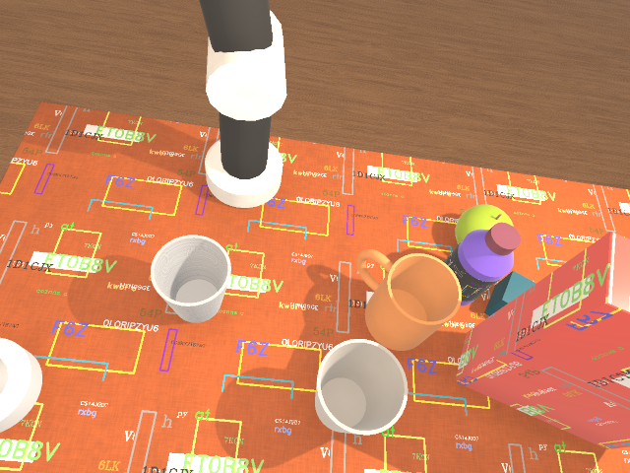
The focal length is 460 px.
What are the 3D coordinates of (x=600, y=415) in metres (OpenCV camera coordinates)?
(0.260, 0.163, 0.419)

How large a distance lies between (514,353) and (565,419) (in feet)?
0.442

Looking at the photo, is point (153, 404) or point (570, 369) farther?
point (153, 404)

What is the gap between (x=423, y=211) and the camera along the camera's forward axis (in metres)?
0.593

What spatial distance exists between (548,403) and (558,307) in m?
0.152

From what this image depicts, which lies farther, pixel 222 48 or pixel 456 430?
pixel 456 430

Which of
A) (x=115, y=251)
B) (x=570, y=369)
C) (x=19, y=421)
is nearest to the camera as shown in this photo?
(x=570, y=369)

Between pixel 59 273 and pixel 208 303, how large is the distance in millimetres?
186

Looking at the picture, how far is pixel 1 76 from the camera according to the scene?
1.554m

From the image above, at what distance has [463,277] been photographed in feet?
1.594

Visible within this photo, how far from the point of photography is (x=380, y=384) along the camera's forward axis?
431 millimetres

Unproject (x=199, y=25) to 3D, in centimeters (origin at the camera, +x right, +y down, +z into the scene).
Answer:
(-45.7, -83.5, 182.1)

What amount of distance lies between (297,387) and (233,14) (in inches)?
13.50

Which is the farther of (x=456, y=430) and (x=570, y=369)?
(x=456, y=430)

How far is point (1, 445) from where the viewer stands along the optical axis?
40.3 cm

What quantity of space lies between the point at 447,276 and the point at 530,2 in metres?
2.331

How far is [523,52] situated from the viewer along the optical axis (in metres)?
2.043

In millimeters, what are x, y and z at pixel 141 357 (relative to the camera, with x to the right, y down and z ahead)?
(-172, 119, 455)

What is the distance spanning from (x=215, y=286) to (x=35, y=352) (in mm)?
179

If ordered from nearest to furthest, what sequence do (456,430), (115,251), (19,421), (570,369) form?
(570,369) < (19,421) < (456,430) < (115,251)

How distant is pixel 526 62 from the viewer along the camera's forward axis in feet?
6.602

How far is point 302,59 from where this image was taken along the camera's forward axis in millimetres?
1812

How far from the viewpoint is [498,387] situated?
458mm
